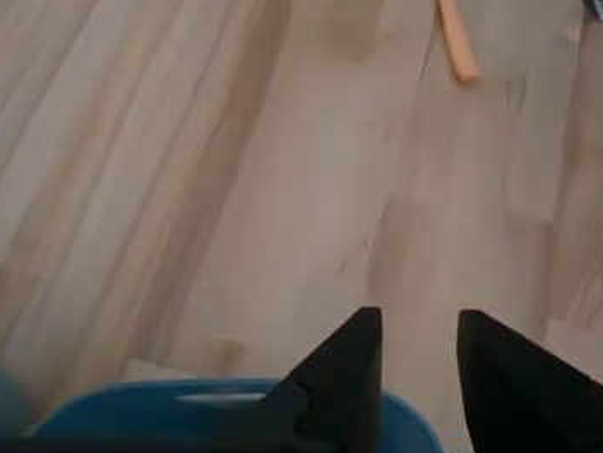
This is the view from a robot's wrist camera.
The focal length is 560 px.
From the wrist camera view, is the orange handle on the gripper's left side?
Answer: No
Is the orange handle still farther away than 30 cm along the line the tool tip is pointing?
Answer: Yes
